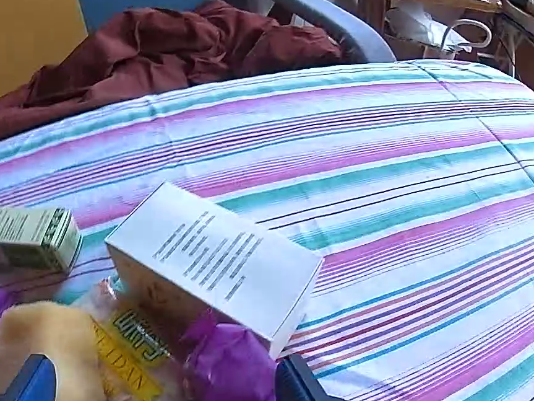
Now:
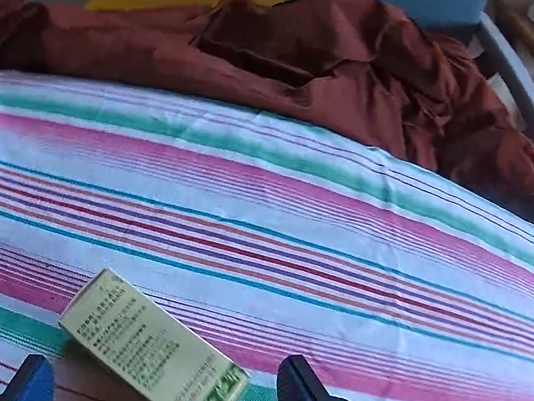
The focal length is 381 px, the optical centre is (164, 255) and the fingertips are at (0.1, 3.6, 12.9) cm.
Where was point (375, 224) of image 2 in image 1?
[148, 128]
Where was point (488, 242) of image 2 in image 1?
[251, 94]
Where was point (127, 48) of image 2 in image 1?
out of view
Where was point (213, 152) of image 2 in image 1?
[38, 149]
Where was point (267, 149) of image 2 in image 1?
[68, 131]
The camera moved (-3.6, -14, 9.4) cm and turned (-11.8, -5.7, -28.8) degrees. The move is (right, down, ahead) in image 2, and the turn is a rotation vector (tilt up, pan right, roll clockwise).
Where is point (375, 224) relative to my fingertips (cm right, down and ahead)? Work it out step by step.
Match in image 1: (148, 128)
Lens distortion: noticeable, but triangulation still works here
With the camera's turn undone = (148, 128) rotated by (11.8, 5.7, 28.8) degrees = (275, 54)
Parallax in y = 54 - 224 = -170 px
Pixels from centre = 54 - 255 = -201 px
Depth = (focal length * move down - pixels from centre * move ahead) / parallax = (381 * (-14) - (-201) * 9.4) / (-170) = (-5334 - (-1889.4)) / (-170) = -3444.6 / (-170) = 20.3 cm
Right of the camera: about 12.7 cm
Down from the camera: about -1.9 cm
From the fingertips = (right, down, depth) - fingertips = (12.7, -1.9, 20.3) - (0.1, 3.6, 12.9) = (12.6, -5.5, 7.4) cm
Would the fingertips close on that exact spot? no
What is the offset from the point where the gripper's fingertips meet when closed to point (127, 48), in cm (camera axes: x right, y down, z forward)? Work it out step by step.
Match in image 1: out of view, so can't triangulate
Depth: about 24.1 cm
Right of the camera: about -2.6 cm
Down from the camera: about -14.7 cm
From the fingertips = (right, down, depth) - fingertips = (-2.6, -14.7, 24.1) - (0.1, 3.6, 12.9) = (-2.7, -18.3, 11.2) cm
Would the fingertips close on that exact spot? no
